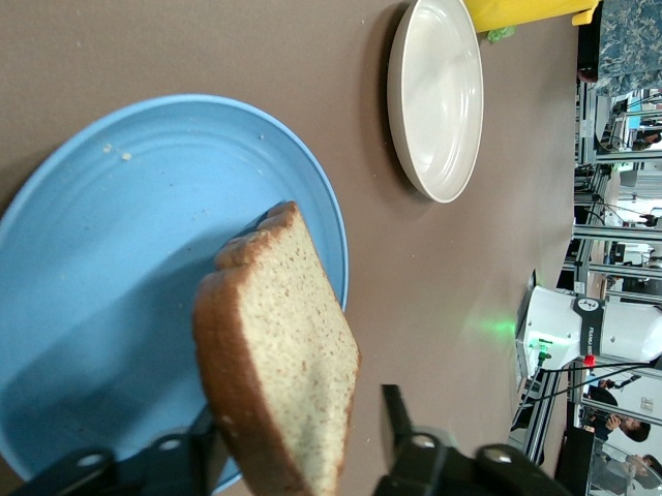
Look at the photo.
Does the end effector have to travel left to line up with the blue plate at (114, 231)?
Yes.
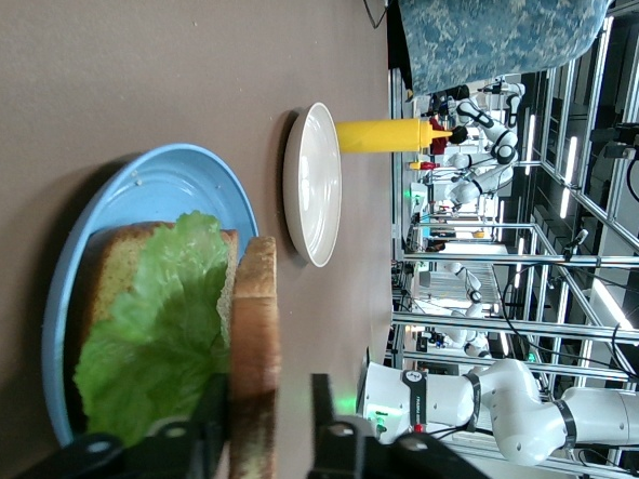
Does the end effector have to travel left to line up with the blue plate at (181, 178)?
Yes.
